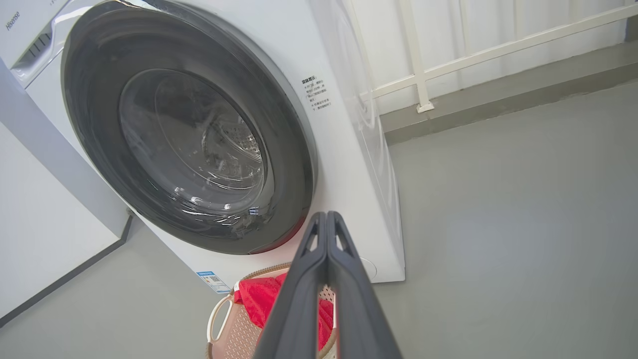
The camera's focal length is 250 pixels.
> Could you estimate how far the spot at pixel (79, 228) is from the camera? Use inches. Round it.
51 inches
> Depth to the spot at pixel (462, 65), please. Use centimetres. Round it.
93 centimetres
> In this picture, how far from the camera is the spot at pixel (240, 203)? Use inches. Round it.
20 inches
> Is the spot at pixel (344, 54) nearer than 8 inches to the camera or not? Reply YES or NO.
NO
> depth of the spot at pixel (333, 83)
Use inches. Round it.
13 inches
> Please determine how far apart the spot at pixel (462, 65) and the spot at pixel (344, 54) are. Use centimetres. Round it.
76 centimetres
